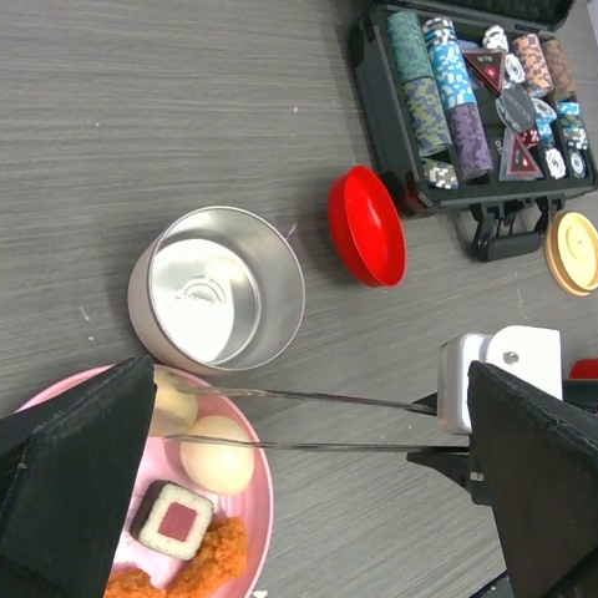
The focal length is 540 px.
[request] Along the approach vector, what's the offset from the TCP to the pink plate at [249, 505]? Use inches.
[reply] 2 in
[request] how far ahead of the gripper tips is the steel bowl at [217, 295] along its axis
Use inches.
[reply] 8 in
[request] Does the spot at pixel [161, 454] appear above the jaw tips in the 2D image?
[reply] No
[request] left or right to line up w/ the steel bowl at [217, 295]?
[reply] Left
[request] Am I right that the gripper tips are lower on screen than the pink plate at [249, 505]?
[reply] No
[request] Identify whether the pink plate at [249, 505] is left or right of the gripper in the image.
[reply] Left
